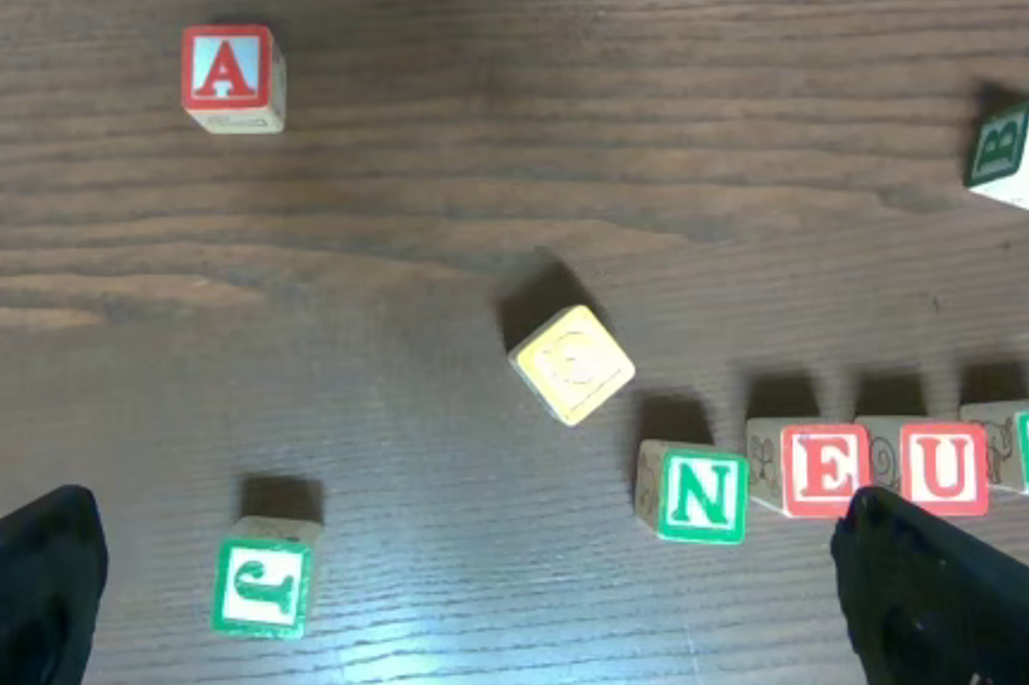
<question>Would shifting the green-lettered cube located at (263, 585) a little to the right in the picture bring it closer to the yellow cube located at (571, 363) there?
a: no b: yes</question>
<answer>b</answer>
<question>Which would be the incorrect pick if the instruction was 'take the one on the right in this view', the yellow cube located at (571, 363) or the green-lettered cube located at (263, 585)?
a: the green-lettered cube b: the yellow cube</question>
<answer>a</answer>
